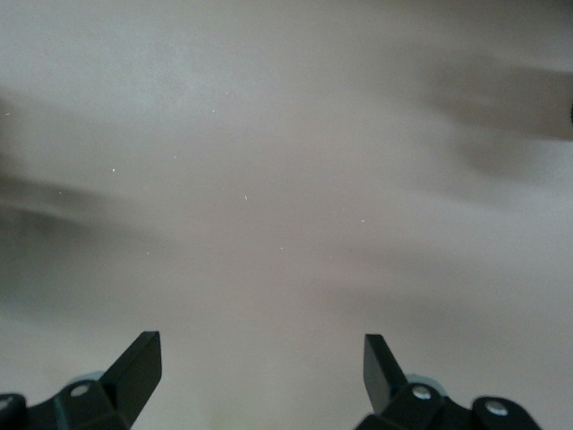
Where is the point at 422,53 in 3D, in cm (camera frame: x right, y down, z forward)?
(19.3, -23.6, 49.7)

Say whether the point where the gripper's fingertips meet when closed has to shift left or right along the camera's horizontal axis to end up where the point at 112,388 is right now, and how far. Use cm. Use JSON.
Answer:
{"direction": "left", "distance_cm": 4.8}

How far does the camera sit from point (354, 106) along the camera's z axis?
20.35 inches

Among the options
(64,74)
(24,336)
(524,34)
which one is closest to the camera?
(524,34)

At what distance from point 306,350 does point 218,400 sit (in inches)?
7.63

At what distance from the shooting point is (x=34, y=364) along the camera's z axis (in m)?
0.638

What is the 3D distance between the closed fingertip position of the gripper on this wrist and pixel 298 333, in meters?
0.459

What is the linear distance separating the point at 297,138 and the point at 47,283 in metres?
0.502

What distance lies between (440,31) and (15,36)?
62.9 centimetres

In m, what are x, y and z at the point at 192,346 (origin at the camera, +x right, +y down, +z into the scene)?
(-0.171, 0.231, 0.614)

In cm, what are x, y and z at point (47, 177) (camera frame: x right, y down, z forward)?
(-39.7, -6.3, 56.3)

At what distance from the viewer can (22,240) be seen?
58.8 cm

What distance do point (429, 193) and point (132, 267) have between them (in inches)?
19.78

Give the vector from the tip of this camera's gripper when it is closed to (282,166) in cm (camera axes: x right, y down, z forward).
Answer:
(0.1, -13.8, 37.7)

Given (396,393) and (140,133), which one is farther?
(140,133)

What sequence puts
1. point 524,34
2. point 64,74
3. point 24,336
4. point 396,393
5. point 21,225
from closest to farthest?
1. point 396,393
2. point 524,34
3. point 64,74
4. point 21,225
5. point 24,336

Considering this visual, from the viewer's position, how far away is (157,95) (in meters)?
0.528

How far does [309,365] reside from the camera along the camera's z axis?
0.611 m

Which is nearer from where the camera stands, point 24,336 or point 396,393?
point 396,393

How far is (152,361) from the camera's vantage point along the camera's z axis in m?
0.145

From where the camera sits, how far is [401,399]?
0.103 m

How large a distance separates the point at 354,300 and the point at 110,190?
44.2 cm

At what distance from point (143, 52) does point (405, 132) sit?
411mm

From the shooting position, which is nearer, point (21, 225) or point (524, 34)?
point (524, 34)

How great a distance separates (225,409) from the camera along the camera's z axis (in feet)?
2.094

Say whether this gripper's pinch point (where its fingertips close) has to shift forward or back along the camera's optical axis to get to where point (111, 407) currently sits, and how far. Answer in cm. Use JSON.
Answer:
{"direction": "back", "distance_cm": 5.2}

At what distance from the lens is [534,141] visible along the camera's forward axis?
0.514 m
